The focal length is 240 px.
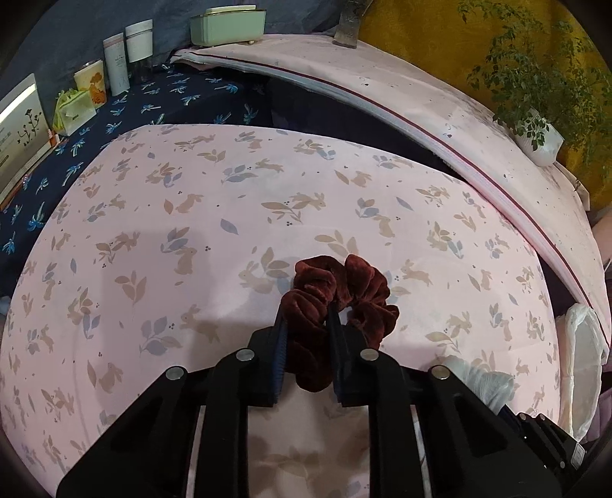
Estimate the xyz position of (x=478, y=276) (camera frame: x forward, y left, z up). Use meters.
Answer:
(0.182, -0.166, -0.027)

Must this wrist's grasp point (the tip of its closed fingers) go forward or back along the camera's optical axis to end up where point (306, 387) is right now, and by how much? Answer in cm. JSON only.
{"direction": "back", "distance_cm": 2.3}

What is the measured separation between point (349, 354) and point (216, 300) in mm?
96

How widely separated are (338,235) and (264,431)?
0.147 m

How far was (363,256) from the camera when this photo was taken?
0.576 feet

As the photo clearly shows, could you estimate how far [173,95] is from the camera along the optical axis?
36.4 cm

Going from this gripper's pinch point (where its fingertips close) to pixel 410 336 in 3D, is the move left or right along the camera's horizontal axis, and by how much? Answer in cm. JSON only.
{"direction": "right", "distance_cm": 7.3}

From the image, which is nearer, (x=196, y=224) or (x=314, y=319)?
(x=314, y=319)

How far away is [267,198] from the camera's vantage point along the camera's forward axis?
0.627ft

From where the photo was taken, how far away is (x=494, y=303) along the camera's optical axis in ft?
0.552

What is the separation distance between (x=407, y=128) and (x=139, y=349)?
37.9cm

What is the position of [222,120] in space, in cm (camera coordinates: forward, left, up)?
(44.2, 18.8, 28.3)

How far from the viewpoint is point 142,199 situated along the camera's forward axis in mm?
182

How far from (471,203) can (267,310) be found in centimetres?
27.2

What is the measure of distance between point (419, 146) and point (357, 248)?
21.5 cm

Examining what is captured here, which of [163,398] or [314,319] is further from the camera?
[314,319]

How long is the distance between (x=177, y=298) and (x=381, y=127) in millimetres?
338

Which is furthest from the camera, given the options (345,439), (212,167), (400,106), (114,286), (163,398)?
(400,106)

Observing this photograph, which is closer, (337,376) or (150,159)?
(337,376)

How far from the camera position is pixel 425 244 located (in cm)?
19.1

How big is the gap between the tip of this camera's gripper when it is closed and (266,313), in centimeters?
2.7

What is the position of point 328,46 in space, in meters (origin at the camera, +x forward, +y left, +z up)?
(0.556, -0.072, 0.663)

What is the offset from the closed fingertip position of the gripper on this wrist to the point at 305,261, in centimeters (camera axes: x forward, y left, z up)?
(0.3, 0.1, 2.7)

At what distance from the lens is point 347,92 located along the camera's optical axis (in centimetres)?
29.8

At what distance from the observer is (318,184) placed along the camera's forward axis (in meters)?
0.207

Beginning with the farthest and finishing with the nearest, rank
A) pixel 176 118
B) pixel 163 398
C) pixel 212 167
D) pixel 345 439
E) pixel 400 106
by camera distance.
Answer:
pixel 176 118 > pixel 400 106 > pixel 212 167 > pixel 345 439 > pixel 163 398

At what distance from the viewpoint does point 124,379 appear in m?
0.100
